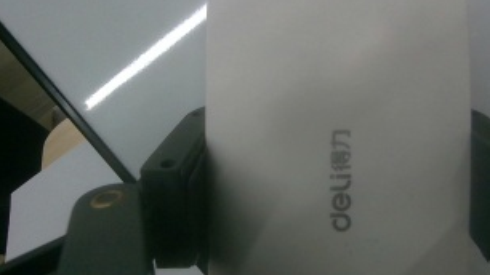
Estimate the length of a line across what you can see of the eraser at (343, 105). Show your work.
Real size ≈ 6.4 cm
Edges: (207, 105), (469, 105)
Size in pixels = 469 - 207 = 262 px
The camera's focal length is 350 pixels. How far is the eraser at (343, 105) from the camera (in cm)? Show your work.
Depth = focal length * real size / size in pixels = 350 * 6.4 / 262 = 8.5 cm
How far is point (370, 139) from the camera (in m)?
0.083
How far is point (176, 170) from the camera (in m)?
0.069
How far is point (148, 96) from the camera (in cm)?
10.2
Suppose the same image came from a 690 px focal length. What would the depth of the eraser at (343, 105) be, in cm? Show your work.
Depth = focal length * real size / size in pixels = 690 * 6.4 / 262 = 16.9 cm
